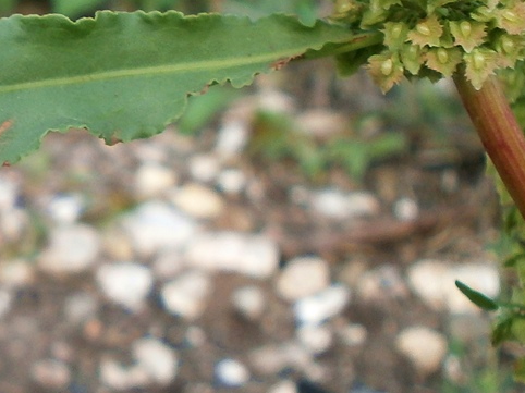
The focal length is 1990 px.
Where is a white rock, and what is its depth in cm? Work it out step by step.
Pixel: (234, 254)
Edge pixels: (185, 249), (276, 257)
Span in the image = sqrt((276 - 185)**2 + (257 - 249)**2) = 91 px
True span ~ 3.1 cm
Distance = focal length * true span / span in the image = 1990 * 3.1 / 91 = 67.8 cm
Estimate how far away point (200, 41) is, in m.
0.307
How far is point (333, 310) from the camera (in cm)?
64.4
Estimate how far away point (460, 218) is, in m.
0.678
